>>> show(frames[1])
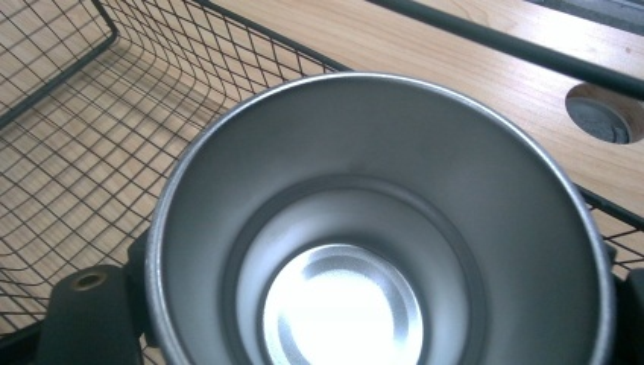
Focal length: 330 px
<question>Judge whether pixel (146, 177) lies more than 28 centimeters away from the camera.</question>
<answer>No</answer>
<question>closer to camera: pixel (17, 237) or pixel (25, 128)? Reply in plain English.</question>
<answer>Closer: pixel (17, 237)</answer>
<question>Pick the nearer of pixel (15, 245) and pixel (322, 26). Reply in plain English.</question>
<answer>Pretty sure it's pixel (15, 245).</answer>
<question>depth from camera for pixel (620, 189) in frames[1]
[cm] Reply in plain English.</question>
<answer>Depth: 18.4 centimeters.</answer>
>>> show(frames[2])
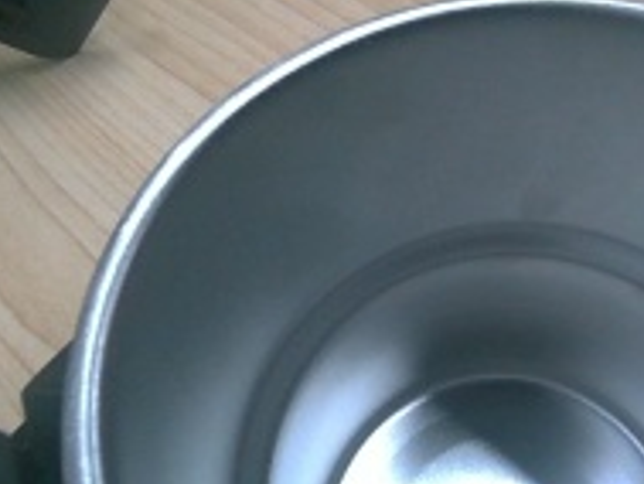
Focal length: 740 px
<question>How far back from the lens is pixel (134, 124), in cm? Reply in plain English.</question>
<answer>Close to 19.5 centimeters.</answer>
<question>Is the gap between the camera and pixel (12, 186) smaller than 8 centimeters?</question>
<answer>No</answer>
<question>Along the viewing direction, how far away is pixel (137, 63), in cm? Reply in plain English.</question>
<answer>I'd estimate 20.8 centimeters.</answer>
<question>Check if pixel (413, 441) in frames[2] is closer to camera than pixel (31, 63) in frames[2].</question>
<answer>Yes</answer>
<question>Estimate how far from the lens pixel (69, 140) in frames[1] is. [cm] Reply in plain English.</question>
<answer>I'd say 20.6 centimeters.</answer>
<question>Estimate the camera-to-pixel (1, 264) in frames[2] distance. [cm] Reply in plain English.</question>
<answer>17.5 centimeters, roughly.</answer>
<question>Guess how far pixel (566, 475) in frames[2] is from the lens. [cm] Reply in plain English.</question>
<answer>Somewhere near 11.1 centimeters.</answer>
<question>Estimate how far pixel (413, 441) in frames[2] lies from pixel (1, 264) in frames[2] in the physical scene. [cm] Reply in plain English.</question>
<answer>Looks like 10.3 centimeters.</answer>
